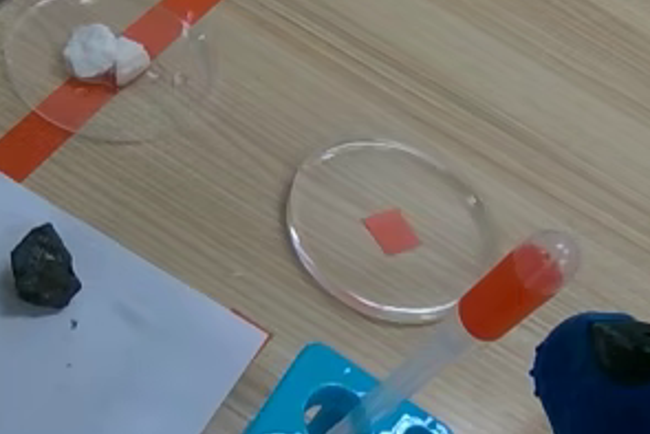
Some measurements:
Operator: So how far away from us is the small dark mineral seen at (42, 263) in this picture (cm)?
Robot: 30 centimetres
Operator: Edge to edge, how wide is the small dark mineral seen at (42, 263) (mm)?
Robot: 20 millimetres
